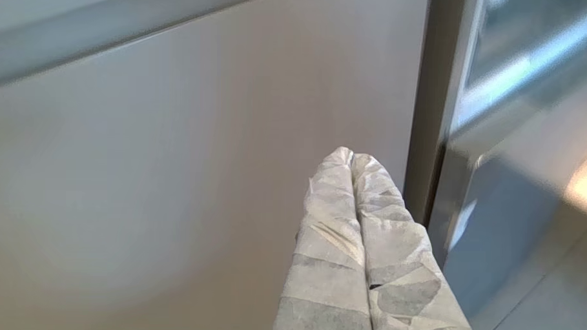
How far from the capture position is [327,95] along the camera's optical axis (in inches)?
17.39

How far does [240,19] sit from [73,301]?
275 millimetres

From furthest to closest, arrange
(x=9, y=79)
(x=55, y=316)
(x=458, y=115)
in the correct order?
(x=458, y=115)
(x=55, y=316)
(x=9, y=79)

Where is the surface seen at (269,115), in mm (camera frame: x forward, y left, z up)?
(402, 22, 46)

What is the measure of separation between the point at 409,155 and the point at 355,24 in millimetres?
309

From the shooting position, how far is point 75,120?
0.292 metres

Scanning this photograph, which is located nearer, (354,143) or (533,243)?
(354,143)

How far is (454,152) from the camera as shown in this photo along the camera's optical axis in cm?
61.0

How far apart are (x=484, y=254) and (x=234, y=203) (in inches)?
26.62

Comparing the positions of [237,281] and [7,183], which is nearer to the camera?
[7,183]

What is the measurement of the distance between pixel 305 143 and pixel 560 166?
744 millimetres

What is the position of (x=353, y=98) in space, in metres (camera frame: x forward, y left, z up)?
(0.472, -0.067, 0.074)

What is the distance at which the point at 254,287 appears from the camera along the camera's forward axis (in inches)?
21.22

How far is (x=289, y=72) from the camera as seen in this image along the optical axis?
0.393 meters

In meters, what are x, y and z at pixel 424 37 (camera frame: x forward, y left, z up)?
(0.503, -0.156, 0.151)

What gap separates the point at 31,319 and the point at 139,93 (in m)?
0.209

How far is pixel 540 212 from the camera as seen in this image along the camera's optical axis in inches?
40.57

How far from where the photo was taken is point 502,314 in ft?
3.978

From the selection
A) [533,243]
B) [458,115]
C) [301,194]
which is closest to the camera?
[301,194]

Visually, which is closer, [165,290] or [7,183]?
[7,183]

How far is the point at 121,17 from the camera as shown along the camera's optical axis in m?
0.288

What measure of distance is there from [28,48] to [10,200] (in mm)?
102

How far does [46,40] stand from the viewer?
0.877 feet
